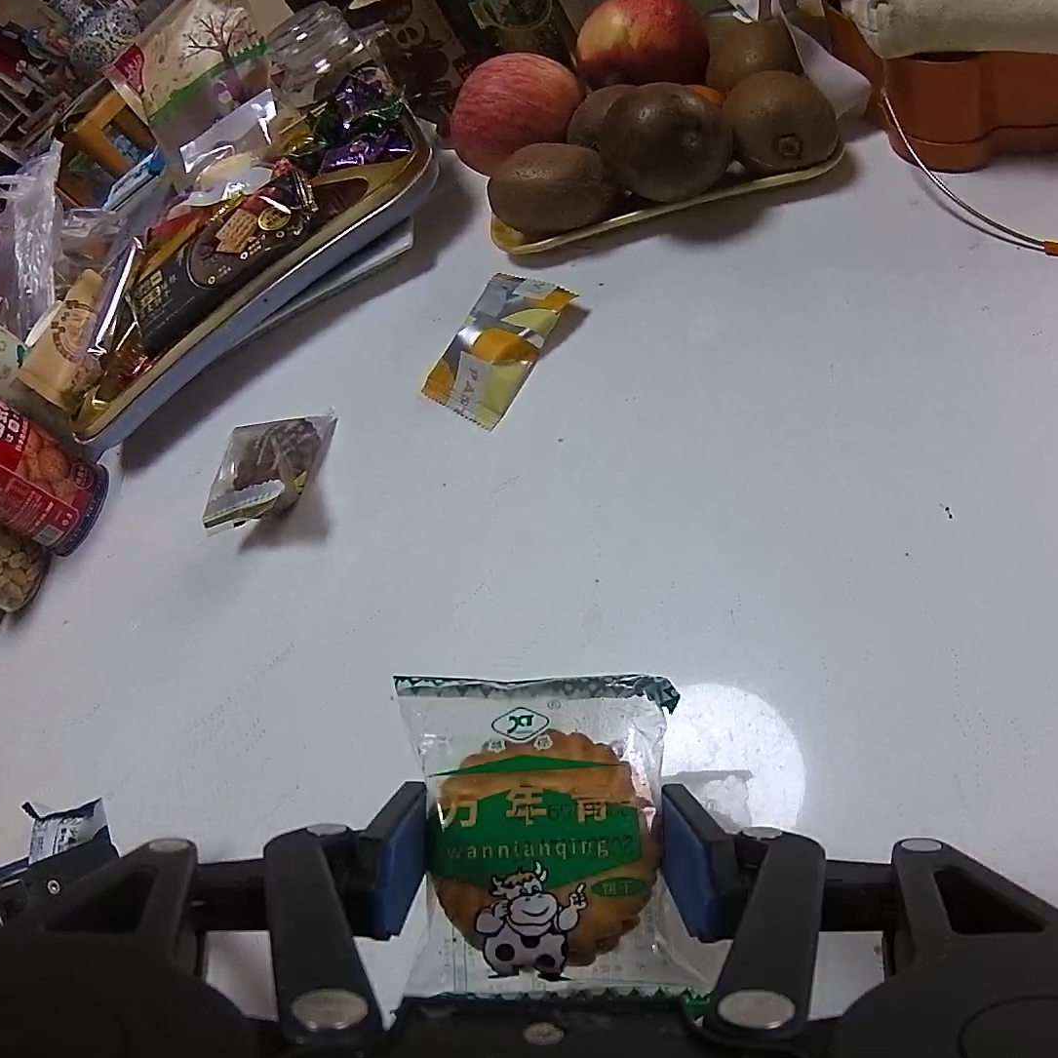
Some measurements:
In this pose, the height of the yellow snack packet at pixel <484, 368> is 0.02 meters.
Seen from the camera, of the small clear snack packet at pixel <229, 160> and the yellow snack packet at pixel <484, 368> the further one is the small clear snack packet.
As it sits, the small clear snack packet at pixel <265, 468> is 0.04 meters tall.
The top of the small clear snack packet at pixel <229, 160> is 0.11 meters above the work surface.
